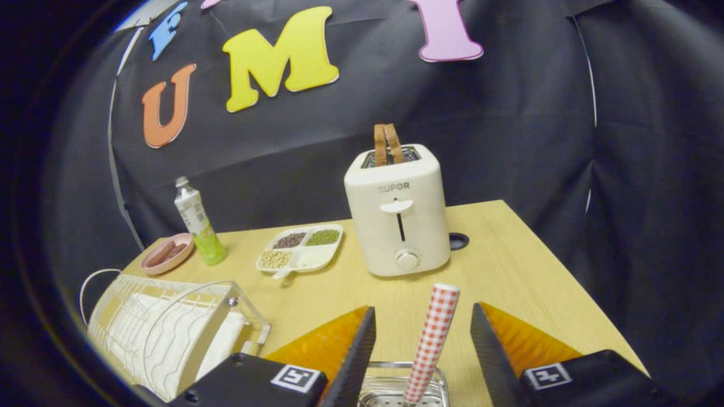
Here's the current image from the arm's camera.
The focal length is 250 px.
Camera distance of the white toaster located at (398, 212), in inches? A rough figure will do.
11 in
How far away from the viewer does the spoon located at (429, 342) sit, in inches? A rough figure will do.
4 in
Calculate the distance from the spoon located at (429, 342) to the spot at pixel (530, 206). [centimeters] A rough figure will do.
65 cm
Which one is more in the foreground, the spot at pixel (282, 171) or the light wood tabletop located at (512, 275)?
the light wood tabletop located at (512, 275)
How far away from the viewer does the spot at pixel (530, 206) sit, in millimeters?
591 mm
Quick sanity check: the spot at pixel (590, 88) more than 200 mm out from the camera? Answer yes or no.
yes
